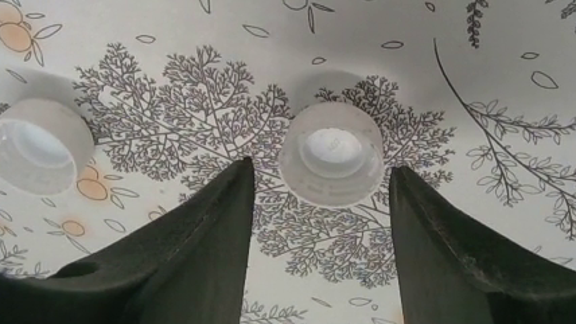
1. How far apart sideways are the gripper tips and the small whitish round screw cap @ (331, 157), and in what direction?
My estimate is 0.003 metres right.
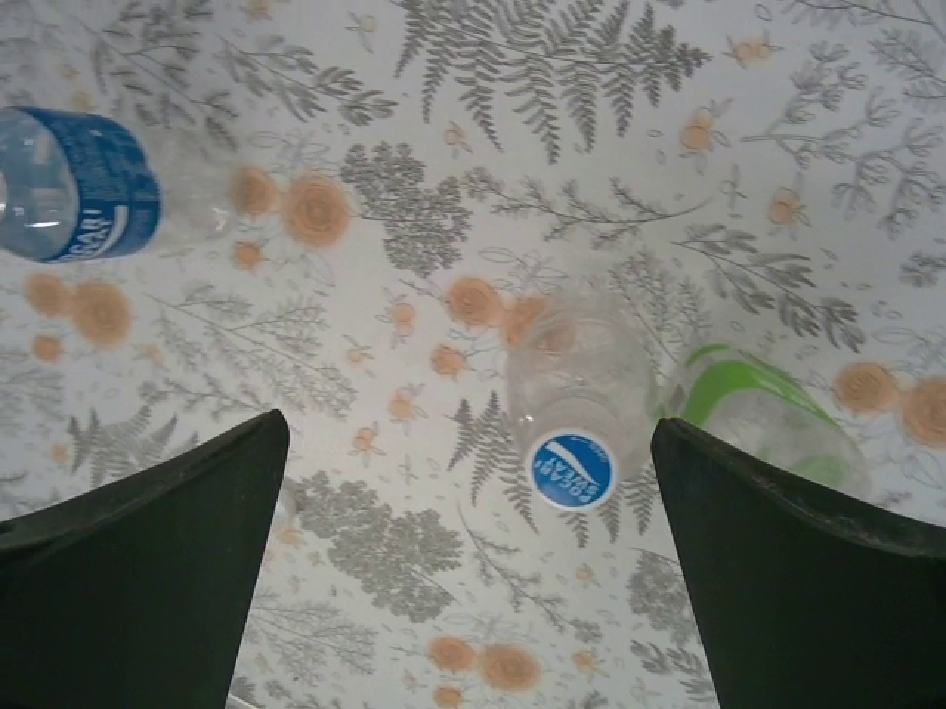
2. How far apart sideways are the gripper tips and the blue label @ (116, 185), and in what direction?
My estimate is 0.155 metres left.
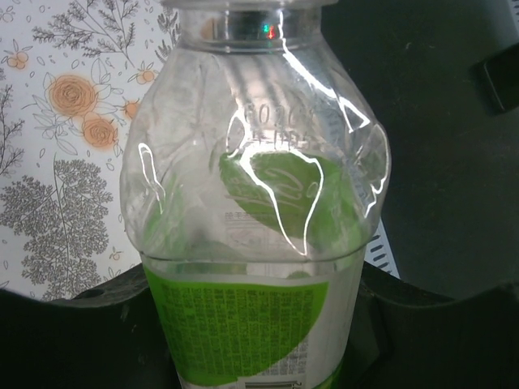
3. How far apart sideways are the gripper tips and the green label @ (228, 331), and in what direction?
My estimate is 0.006 metres left.
